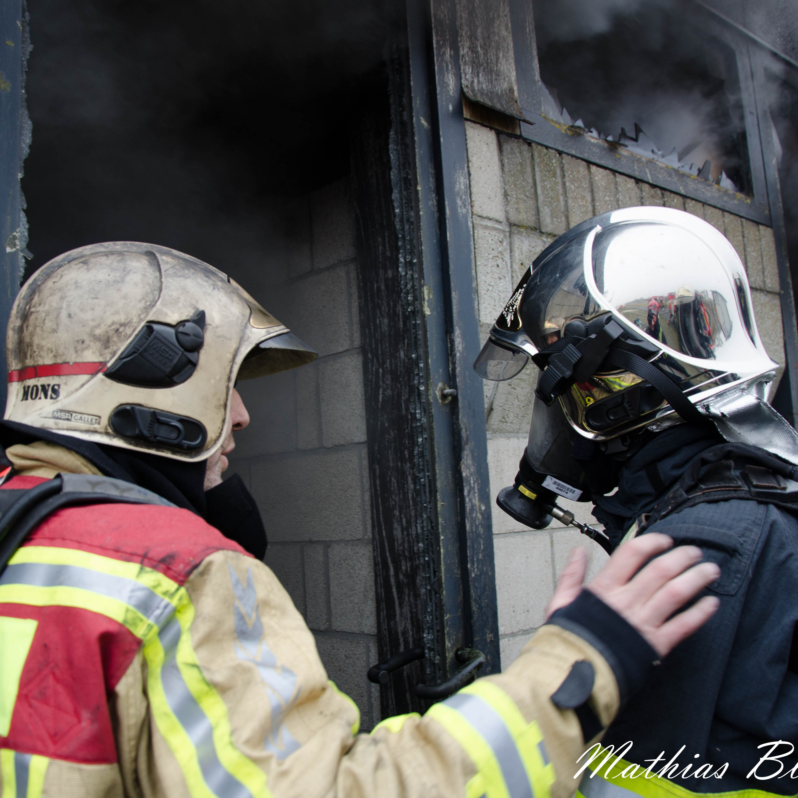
If I'm looking through this camera, how far away is the mask connector hose at [581, 527], in meters? Answer in a sentence.

From where the picture was taken, the mask connector hose at [581, 527] is about 1.21 m away.

Is the burnt wood at [395, 389] nearer the camera than the black cuff at [610, 640] is? Reply YES or NO.

NO

Not the pixel distance, the real one: how far is the burnt wood at [395, 389] from the black cuff at [610, 640], in meters? Answer in a sentence.

The direct distance between the burnt wood at [395, 389] and the black cuff at [610, 640] works out to 0.84 m.

Estimate depth: point [559, 354]. In meters, please. Tell me briefly.

Point [559, 354] sits 1.07 m from the camera.

Let me know the depth of the cream firefighter helmet at [139, 349]. In meters, please. Answer in a sentence.

The camera's distance to the cream firefighter helmet at [139, 349] comes out to 0.97 m.

